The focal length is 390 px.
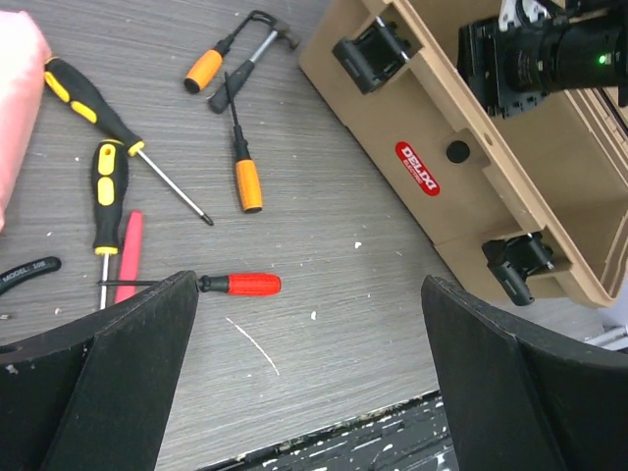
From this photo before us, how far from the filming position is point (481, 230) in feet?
1.45

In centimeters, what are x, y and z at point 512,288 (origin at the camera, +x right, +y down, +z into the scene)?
(19.0, 5.0, 36.6)

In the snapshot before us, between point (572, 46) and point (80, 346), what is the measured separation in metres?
0.40

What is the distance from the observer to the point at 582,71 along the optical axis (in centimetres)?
31.3

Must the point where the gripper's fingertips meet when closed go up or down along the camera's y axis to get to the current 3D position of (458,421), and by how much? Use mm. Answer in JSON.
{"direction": "down", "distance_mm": 37}

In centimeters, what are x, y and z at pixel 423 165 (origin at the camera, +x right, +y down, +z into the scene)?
(12.7, -8.3, 44.6)

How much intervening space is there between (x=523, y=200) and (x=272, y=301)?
26.5 centimetres

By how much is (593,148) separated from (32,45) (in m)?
0.63

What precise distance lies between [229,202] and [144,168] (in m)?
0.09

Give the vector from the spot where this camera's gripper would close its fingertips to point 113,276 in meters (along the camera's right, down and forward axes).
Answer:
(-0.174, 0.017, 0.186)

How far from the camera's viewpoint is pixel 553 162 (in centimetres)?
53.9

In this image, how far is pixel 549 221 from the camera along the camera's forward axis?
37.3 cm

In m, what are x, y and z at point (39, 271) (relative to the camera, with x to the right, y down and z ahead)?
(-0.218, 0.027, 0.302)

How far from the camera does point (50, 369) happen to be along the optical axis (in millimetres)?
66

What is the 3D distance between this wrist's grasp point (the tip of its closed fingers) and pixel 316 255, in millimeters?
290

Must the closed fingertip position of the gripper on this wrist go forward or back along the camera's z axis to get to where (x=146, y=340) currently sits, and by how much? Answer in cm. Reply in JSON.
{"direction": "back", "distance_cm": 4.6}

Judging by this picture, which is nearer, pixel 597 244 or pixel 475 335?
pixel 475 335

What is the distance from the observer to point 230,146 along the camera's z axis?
420 millimetres

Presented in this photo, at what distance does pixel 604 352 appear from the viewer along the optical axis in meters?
0.08

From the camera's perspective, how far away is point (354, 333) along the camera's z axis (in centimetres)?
43.9

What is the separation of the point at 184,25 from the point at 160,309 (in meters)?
0.42

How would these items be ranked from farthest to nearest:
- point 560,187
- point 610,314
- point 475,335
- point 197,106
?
point 610,314 → point 560,187 → point 197,106 → point 475,335

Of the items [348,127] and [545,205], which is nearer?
[545,205]

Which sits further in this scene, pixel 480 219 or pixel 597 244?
pixel 597 244

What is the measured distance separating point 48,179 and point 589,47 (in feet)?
1.51

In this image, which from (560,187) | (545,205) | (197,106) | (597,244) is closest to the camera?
(545,205)

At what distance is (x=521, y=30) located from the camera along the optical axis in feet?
1.19
